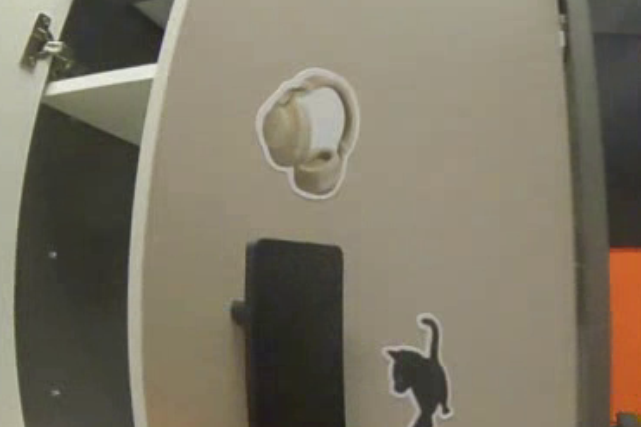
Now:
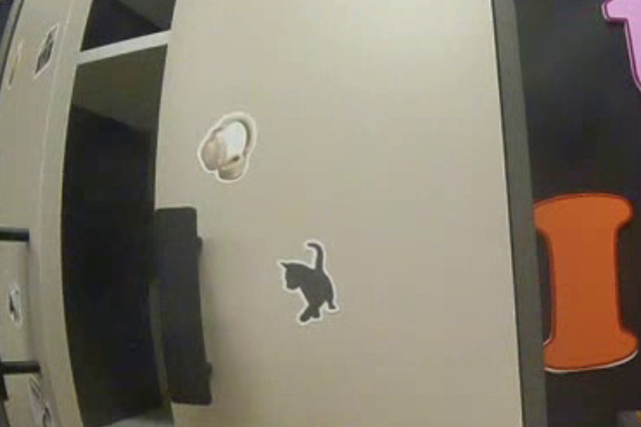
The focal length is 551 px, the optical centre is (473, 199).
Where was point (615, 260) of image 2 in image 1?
out of view
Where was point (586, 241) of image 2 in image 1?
[623, 295]
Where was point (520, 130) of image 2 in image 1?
[597, 192]
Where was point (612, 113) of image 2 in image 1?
out of view
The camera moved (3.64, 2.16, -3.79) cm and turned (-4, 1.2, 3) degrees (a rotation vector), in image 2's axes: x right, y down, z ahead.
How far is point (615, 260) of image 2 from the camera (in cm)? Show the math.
In image 1: out of view, so can't triangulate
Depth ~ 81.8 cm
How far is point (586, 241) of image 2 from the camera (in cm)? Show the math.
In image 1: (623, 295)
Lens distortion: too large to triangulate
Depth ~ 82.1 cm
